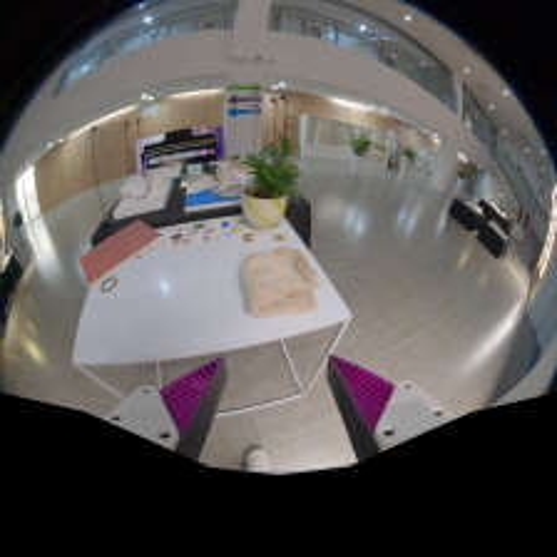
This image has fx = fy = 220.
The real width of the beige towel at pixel (282, 282) is roughly 19.2 cm.
Looking at the beige towel at pixel (282, 282) and the potted plant at pixel (274, 177), the one further back is the potted plant.
